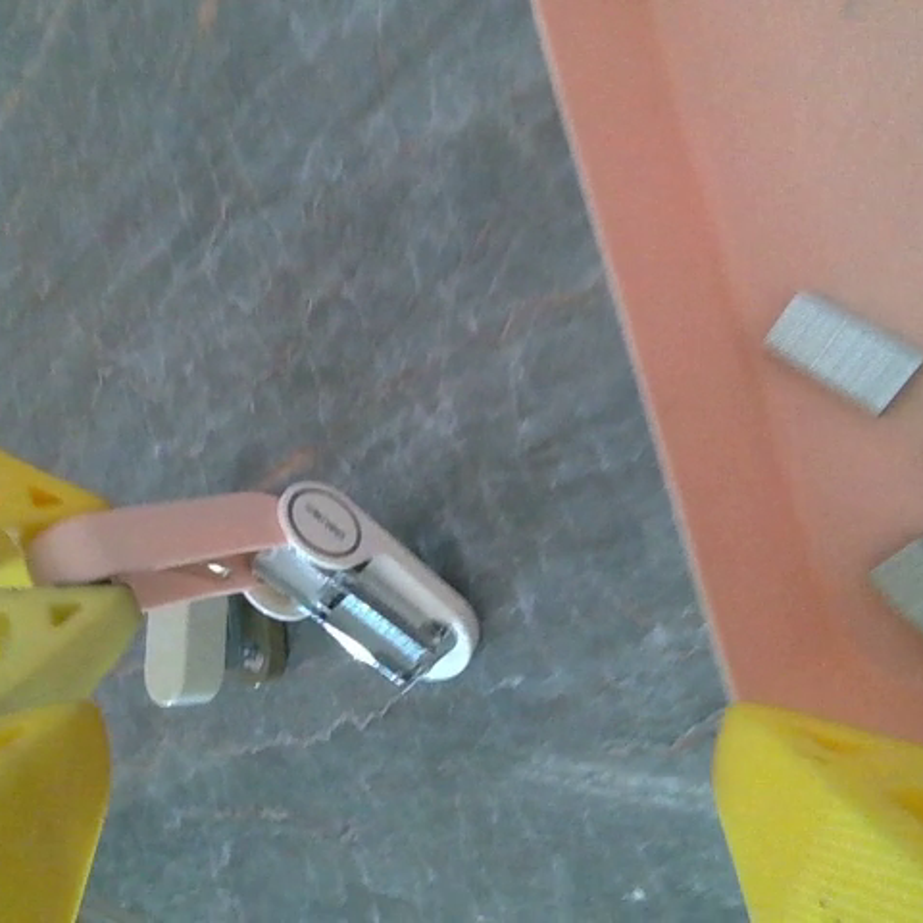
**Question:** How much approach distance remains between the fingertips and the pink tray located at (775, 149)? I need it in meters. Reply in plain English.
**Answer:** The remaining forward travel before the fingers are even with the pink tray located at (775, 149) is 0.093 meters.

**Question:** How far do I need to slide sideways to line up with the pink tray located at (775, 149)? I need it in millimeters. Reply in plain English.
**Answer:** The lateral move that lines the hand up with the pink tray located at (775, 149) is 73 millimeters to the right.

